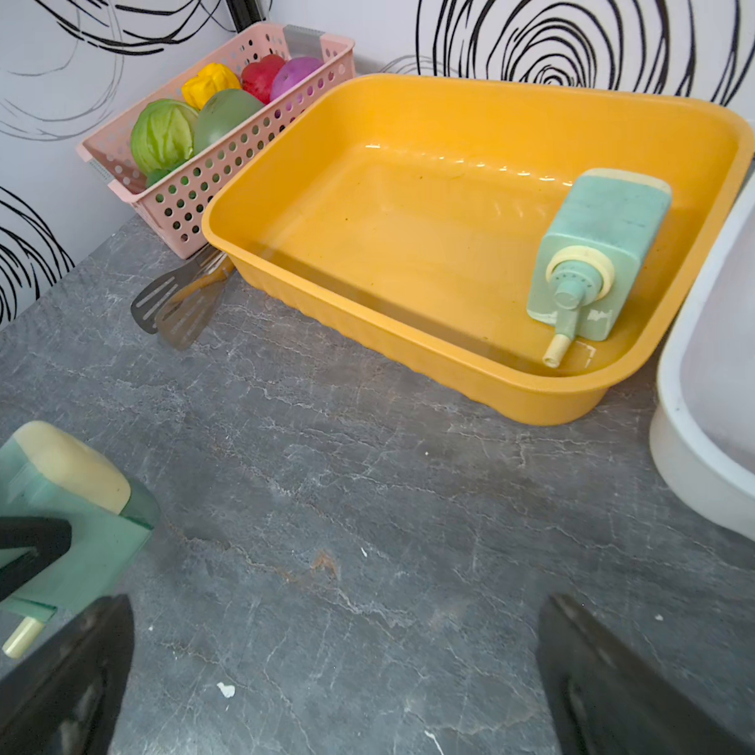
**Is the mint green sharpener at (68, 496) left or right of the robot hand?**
Left

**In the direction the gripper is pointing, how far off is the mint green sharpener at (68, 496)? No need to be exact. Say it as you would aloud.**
Nine centimetres

